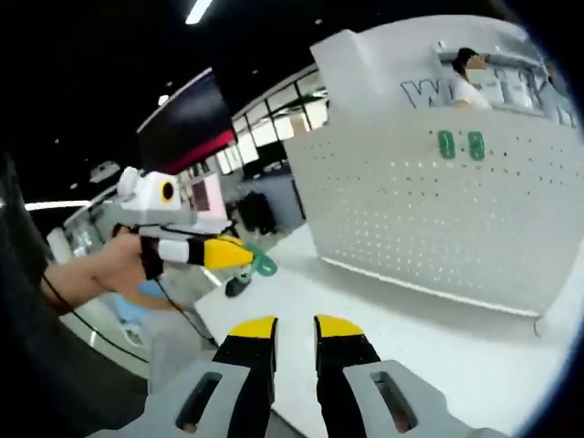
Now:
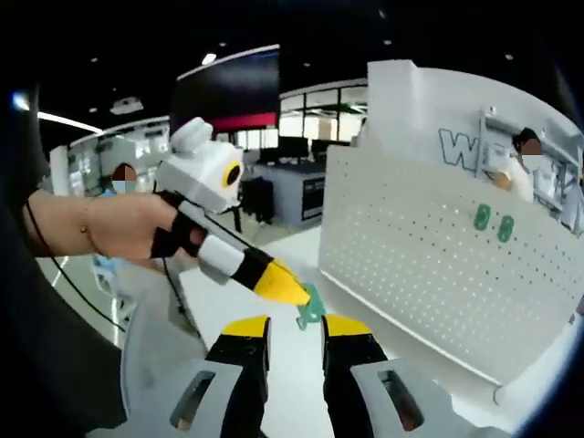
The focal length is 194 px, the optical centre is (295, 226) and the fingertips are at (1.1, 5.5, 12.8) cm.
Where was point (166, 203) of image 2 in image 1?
[132, 234]
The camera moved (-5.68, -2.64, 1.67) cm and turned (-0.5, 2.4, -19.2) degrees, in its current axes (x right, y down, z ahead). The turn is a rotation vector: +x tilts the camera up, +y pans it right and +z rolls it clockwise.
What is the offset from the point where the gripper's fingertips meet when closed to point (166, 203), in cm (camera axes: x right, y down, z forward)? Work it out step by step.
In image 1: (132, 234)
Lens distortion: too large to triangulate
Depth ≈ 13.8 cm
Right of the camera ≈ -11.0 cm
Down from the camera ≈ -2.0 cm
From the fingertips = (right, down, depth) - fingertips = (-11.0, -2.0, 13.8) - (1.1, 5.5, 12.8) = (-12.1, -7.5, 1.0) cm
Between the fingers? no
